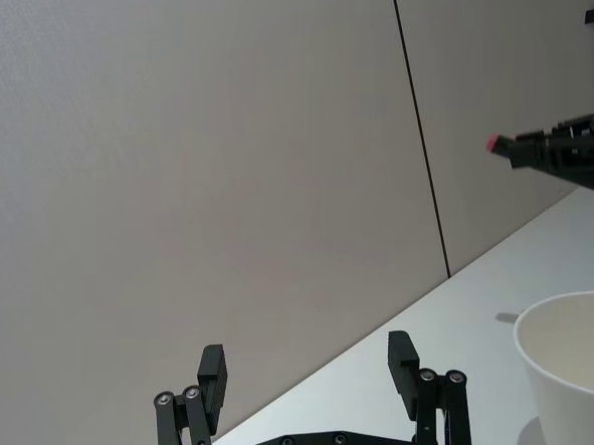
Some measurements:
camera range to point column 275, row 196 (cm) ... 38.1
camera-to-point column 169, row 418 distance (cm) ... 14.1
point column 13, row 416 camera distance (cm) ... 28.7
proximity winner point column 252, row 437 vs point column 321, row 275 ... point column 252, row 437
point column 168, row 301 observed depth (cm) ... 33.9
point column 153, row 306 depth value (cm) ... 33.2
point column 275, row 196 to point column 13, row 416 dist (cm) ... 27.0
